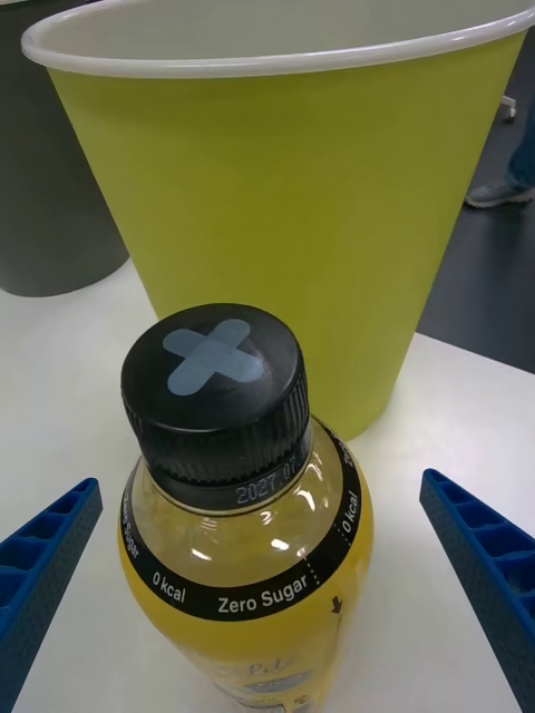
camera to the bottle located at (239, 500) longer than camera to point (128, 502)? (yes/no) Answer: no
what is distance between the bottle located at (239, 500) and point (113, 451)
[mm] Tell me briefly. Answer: The estimated distance from point (113, 451) to the bottle located at (239, 500) is 255 mm.
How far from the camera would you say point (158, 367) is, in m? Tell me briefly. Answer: The camera sees point (158, 367) at a depth of 0.071 m.
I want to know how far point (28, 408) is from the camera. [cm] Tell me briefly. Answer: From the viewpoint of this photo, point (28, 408) is 33.8 cm away.
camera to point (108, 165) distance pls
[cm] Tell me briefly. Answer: Point (108, 165) has a depth from the camera of 16.8 cm.
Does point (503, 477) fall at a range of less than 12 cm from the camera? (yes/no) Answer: no
